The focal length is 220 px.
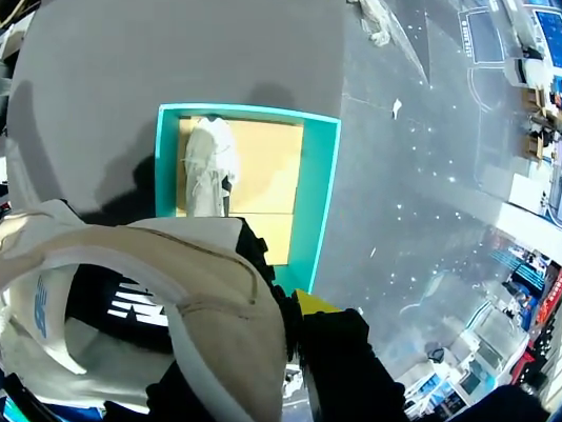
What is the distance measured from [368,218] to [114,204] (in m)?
0.704

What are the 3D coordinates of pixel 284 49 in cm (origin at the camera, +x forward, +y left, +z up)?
(41.0, -1.1, 36.3)

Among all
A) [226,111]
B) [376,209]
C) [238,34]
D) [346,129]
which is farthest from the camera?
[376,209]

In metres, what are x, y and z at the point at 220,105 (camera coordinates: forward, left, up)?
(0.300, 0.090, 0.157)

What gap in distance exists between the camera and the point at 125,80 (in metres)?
0.335

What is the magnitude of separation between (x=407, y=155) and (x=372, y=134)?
163mm

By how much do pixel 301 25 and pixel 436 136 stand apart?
56.9 cm

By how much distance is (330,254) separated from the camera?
669 mm

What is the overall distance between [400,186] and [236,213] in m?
0.506

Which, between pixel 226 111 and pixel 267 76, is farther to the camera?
pixel 267 76

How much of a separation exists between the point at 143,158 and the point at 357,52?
1.909 ft

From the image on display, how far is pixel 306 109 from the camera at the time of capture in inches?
18.60

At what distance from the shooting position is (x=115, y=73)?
0.319 metres

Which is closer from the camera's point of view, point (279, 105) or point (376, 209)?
point (279, 105)

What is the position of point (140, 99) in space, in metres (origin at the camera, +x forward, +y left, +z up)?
(0.363, 0.297, 0.238)

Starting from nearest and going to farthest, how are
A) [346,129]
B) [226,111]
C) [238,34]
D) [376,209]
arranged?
[226,111]
[238,34]
[346,129]
[376,209]

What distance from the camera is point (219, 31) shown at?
0.357m

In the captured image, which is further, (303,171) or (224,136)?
(303,171)

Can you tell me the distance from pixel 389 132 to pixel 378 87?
13.1cm

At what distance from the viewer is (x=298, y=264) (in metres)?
0.517

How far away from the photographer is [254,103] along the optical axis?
1.437 ft

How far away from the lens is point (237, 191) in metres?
0.488

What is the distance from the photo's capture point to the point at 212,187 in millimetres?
384
